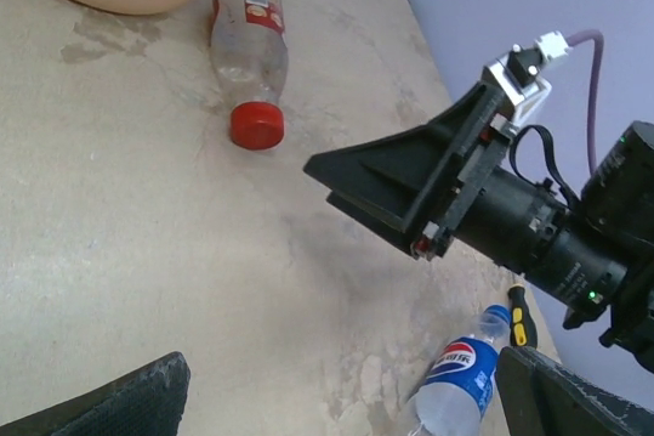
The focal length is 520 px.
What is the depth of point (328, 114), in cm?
52.0
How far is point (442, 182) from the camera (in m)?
0.309
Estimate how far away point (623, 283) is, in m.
0.323
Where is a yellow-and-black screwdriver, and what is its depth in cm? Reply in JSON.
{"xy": [523, 326], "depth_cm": 62.1}
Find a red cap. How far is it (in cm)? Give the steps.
Location: (259, 122)
Edge pixels: (231, 126), (283, 126)
Apparent size = 283 - 231 = 52 px
Real size: about 3.9 cm
Distance from the camera = focal length * real size / apparent size = 520 * 3.9 / 52 = 39.0 cm
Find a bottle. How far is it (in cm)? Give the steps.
Location: (248, 30)
Edge pixels: (212, 63), (286, 63)
Apparent size = 286 - 212 = 74 px
Real size: about 5.9 cm
Distance from the camera = focal length * real size / apparent size = 520 * 5.9 / 74 = 41.5 cm
